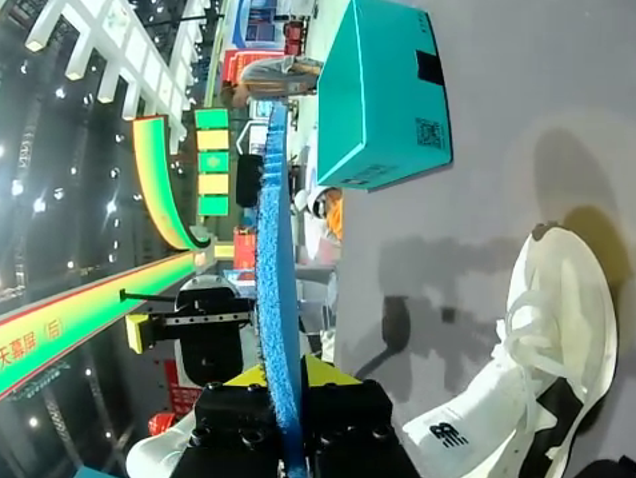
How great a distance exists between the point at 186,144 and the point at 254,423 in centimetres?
876.3

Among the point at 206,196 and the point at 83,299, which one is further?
the point at 206,196

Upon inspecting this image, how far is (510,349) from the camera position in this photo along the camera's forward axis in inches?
6.00

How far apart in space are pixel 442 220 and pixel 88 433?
784.9 cm

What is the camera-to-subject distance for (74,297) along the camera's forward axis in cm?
409.9

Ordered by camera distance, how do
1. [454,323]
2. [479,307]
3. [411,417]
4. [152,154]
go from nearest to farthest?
[479,307] < [454,323] < [411,417] < [152,154]

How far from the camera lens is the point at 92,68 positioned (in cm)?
415.4

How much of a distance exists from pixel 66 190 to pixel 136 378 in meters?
5.34

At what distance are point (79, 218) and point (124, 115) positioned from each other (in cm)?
313.4

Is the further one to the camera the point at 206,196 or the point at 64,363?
the point at 206,196

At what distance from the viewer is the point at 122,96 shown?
554.9 centimetres

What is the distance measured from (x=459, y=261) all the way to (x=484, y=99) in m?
0.22

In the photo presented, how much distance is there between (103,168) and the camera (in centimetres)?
535.2

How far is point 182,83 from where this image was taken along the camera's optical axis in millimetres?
7240

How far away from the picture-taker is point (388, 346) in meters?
0.56

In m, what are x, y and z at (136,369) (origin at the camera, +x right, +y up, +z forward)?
(-4.925, -3.555, 5.986)

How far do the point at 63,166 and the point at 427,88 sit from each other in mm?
6729

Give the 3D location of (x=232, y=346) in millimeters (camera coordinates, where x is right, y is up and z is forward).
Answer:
(-84, -108, 260)

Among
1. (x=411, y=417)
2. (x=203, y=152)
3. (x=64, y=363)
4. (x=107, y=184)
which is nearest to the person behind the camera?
(x=411, y=417)

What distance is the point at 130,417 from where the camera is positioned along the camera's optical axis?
547.0cm

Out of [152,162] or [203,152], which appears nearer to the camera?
[152,162]

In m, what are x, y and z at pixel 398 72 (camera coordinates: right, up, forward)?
(0.121, 0.241, 0.349)

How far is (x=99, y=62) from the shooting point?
14.118 ft
